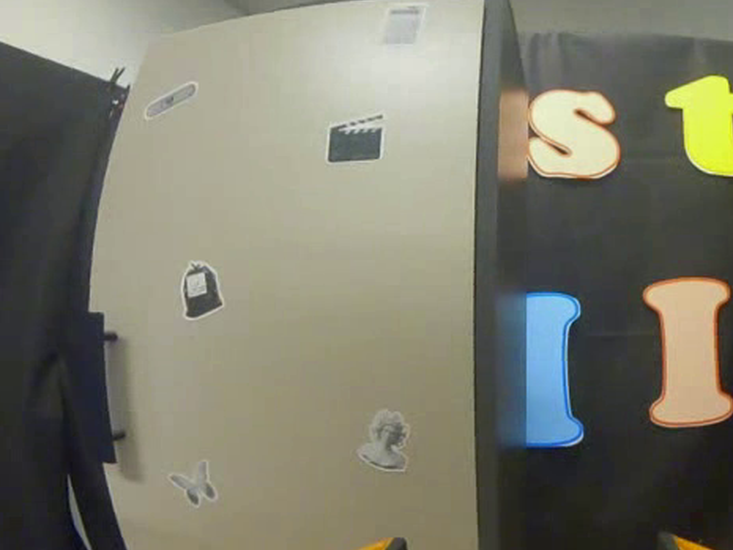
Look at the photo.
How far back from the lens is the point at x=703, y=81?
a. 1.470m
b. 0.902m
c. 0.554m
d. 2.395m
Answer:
b
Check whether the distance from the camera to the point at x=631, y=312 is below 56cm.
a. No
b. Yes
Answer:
a
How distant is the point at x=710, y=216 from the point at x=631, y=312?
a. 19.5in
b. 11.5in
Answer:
b
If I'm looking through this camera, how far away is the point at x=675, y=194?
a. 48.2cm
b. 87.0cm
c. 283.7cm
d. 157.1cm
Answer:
b
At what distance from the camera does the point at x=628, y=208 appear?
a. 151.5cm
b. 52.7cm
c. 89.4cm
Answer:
c
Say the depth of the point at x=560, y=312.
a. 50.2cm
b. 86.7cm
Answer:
b
